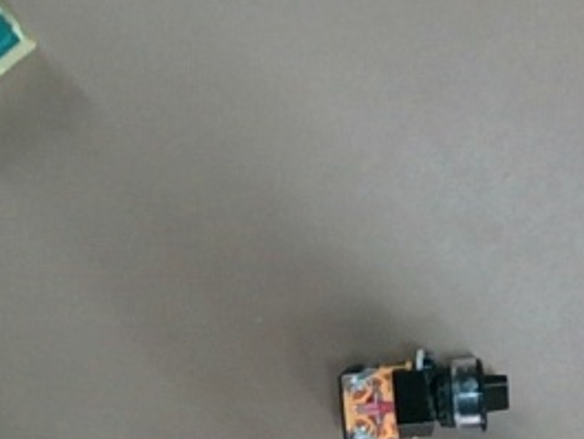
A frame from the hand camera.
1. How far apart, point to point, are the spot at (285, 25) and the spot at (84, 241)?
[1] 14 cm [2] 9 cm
1
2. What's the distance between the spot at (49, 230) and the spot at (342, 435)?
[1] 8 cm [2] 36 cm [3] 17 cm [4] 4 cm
3
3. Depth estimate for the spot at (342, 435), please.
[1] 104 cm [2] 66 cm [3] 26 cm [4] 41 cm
4
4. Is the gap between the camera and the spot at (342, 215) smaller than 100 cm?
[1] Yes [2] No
1
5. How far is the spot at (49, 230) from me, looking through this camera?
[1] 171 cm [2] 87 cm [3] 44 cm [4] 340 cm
3
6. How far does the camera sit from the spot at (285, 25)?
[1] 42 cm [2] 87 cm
1
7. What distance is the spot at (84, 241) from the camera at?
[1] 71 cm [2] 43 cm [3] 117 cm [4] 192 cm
2
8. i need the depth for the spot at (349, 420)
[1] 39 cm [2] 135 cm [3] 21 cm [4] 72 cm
1
